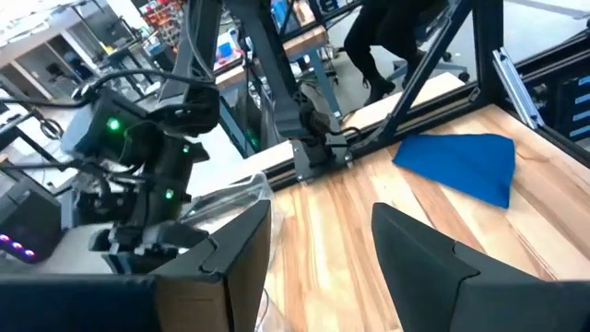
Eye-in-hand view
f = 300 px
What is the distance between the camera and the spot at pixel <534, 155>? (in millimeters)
474

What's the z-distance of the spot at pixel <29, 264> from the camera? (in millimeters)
2937

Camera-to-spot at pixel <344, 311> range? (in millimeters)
424

